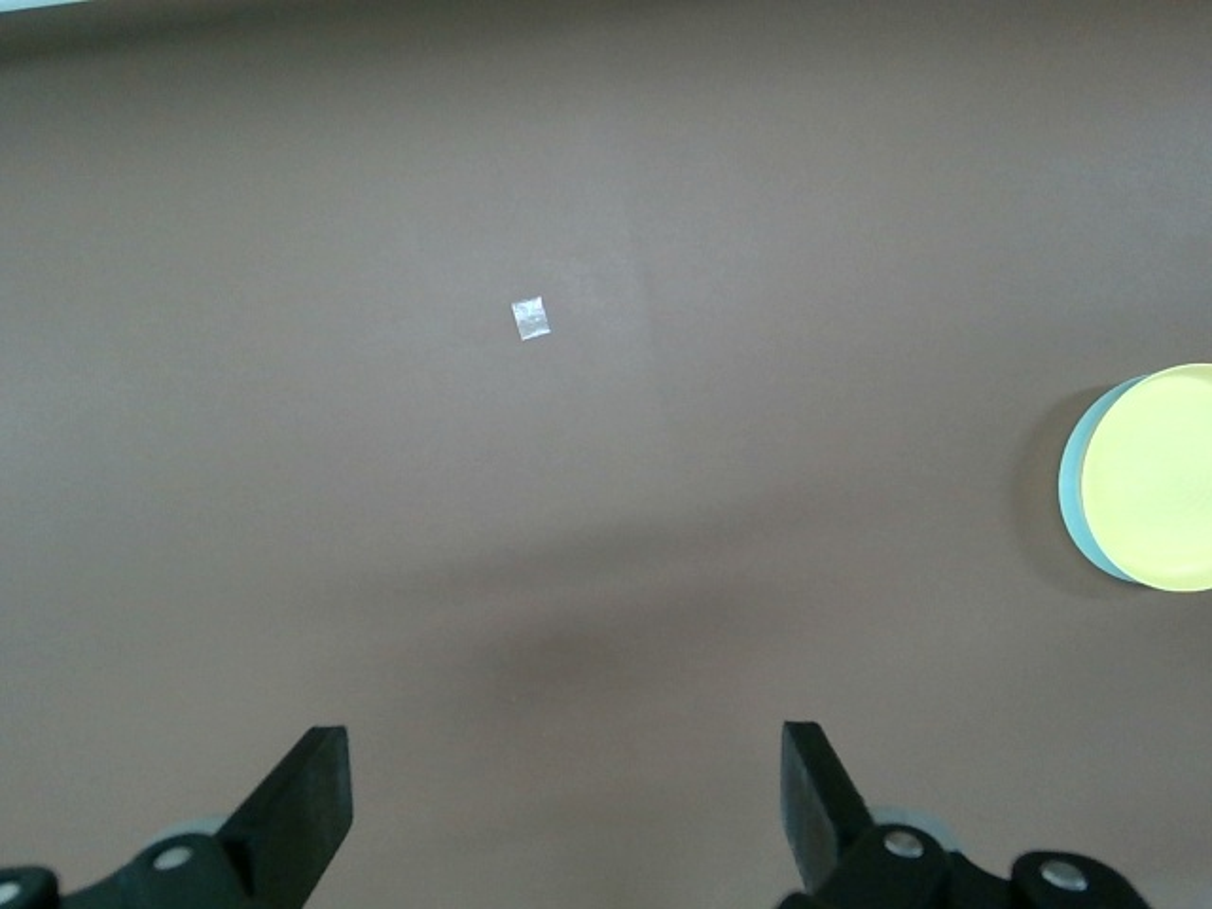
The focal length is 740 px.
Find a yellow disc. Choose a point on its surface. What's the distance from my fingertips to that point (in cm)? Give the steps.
Where the fingertips would meet: pixel (565, 740), depth ~ 16.4 cm
Yellow disc: pixel (1154, 476), depth ~ 60.0 cm
Forward = object depth - fingertip depth = 60.0 - 16.4 = 43.6 cm
Right of the fingertips ~ 45.8 cm
Down from the fingertips ~ -5.1 cm
Straight-line distance = sqrt(forward**2 + right**2 + down**2) = sqrt(43.6**2 + 45.8**2 + (-5.1)**2) = 63.4 cm
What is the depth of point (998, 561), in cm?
61.9
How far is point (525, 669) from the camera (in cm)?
61.0
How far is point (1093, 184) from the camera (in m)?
0.592
